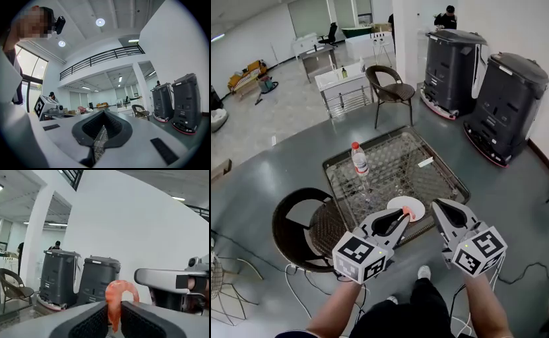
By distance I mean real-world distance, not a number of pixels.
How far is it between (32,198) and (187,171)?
6.859 m

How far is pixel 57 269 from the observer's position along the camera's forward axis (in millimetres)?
1666

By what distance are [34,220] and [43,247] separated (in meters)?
4.683

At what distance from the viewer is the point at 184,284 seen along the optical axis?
4.68 inches

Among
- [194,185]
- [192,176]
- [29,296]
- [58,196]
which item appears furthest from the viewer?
[194,185]

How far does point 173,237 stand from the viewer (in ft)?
6.365

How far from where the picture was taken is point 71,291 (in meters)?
1.897

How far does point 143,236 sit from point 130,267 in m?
0.717

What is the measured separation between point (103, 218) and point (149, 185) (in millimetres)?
1419

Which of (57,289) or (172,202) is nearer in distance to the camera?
(57,289)

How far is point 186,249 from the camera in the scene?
1.846m

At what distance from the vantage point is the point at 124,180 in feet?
7.657

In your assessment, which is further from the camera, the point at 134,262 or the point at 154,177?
the point at 154,177

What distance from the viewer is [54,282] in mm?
1659

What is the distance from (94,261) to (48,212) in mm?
3839

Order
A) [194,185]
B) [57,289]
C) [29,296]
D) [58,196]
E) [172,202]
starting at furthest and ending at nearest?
1. [194,185]
2. [58,196]
3. [172,202]
4. [57,289]
5. [29,296]

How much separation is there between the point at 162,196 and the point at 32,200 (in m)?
3.719

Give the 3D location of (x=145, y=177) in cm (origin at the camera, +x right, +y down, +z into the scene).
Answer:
(228.3, -439.3, 494.2)

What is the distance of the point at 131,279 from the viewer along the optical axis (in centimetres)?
211.4

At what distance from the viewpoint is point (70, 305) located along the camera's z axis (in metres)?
1.864

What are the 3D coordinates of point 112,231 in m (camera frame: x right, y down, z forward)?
(0.183, -0.514, 2.309)

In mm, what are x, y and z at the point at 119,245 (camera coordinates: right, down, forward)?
(328, -195, 2243)

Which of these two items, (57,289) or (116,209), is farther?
(116,209)
